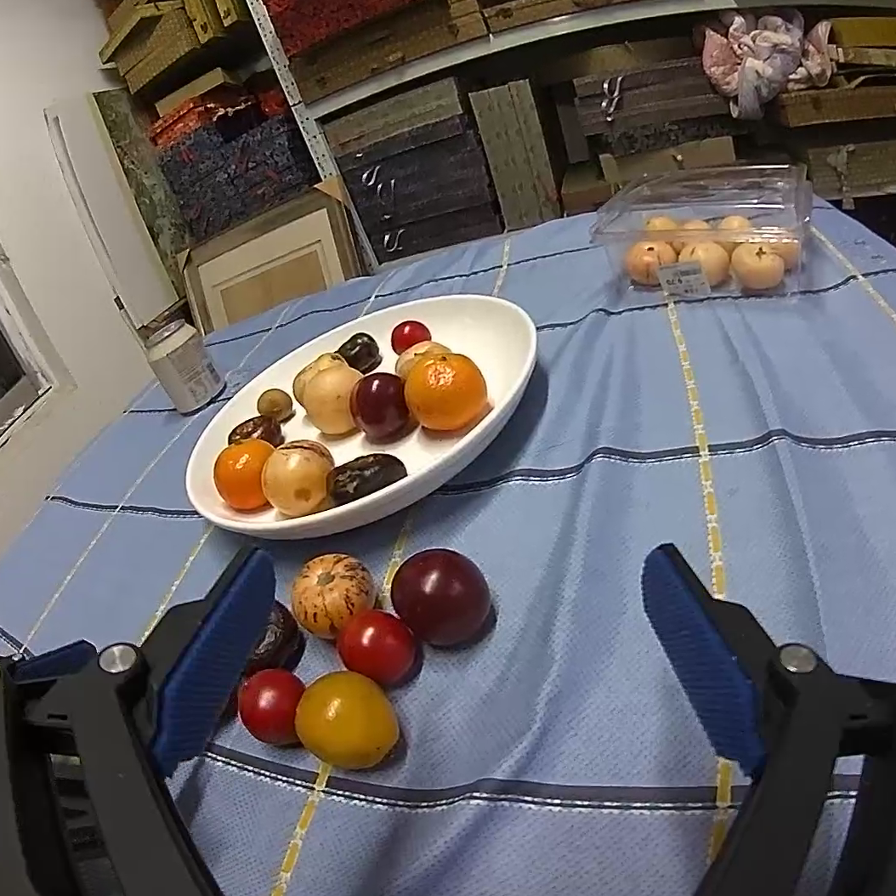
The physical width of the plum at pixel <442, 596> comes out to 0.036 metres.
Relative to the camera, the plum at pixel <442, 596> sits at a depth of 0.190 metres.
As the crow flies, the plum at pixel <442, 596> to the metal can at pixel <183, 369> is 0.433 metres.
